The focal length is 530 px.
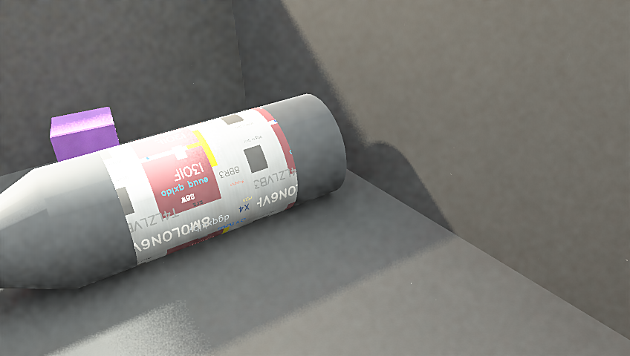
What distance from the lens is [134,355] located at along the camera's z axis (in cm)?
27.2

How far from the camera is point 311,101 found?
0.371 metres

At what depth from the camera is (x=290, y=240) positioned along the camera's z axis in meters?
0.353

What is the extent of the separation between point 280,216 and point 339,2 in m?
0.159

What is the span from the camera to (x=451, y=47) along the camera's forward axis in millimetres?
296

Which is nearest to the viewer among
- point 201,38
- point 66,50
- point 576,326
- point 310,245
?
point 576,326

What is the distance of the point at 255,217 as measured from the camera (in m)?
0.353

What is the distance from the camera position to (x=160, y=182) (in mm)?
308

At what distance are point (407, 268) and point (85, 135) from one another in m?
0.284

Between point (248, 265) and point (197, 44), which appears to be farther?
point (197, 44)

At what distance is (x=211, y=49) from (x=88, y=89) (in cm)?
12.7

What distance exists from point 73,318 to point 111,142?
0.183 meters

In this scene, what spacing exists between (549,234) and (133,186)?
23.0 centimetres

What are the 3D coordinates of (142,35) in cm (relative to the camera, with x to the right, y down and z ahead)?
(-16.4, -13.6, 50.1)

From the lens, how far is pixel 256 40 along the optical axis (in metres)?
0.513

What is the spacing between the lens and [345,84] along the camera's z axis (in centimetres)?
40.1

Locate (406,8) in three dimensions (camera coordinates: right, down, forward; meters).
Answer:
(0.055, -0.102, 0.318)

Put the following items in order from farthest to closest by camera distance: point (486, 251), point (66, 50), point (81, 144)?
1. point (66, 50)
2. point (81, 144)
3. point (486, 251)

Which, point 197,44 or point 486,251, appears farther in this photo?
point 197,44

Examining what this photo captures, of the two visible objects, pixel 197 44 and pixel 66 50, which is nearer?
pixel 66 50

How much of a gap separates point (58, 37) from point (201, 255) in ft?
0.854

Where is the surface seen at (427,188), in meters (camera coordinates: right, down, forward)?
(0.076, 0.007, 0.354)

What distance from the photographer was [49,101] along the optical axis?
48.0cm
